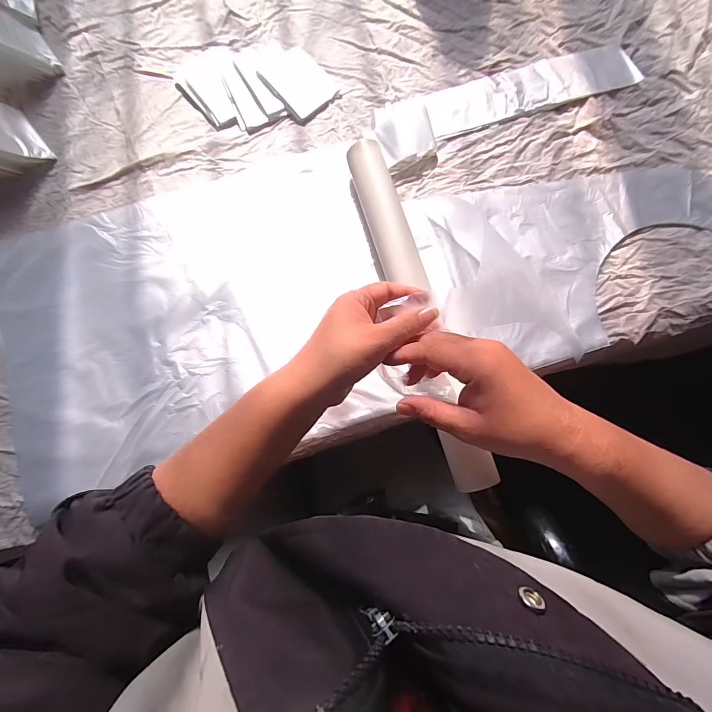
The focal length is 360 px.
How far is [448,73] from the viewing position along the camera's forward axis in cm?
44.2

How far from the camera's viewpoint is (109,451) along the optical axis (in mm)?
351

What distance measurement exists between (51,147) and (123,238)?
0.157m

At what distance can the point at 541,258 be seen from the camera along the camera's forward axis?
0.392m

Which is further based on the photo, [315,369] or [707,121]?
[707,121]

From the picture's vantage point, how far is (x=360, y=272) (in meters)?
0.401

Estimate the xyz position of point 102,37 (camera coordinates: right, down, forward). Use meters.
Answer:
(-0.323, -0.405, 0.463)

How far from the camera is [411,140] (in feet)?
1.357

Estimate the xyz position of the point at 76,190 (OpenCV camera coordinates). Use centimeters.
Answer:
(-32.0, -18.9, 41.6)

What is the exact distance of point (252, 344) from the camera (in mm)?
377

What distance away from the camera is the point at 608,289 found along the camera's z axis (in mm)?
383

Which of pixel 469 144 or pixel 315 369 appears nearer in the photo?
pixel 315 369

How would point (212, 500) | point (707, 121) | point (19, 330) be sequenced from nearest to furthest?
point (212, 500), point (19, 330), point (707, 121)

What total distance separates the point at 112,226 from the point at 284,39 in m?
0.315

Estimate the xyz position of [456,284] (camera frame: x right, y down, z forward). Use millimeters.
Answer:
(105, -74, 380)

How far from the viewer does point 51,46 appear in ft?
1.488

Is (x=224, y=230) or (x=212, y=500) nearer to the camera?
(x=212, y=500)

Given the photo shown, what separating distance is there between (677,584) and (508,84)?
51.4 cm

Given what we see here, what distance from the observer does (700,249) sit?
15.31 inches

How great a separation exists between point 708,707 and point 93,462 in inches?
17.74

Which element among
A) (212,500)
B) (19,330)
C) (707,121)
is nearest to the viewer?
(212,500)

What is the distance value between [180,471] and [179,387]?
160 mm

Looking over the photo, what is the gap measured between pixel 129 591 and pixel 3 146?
47.8 centimetres
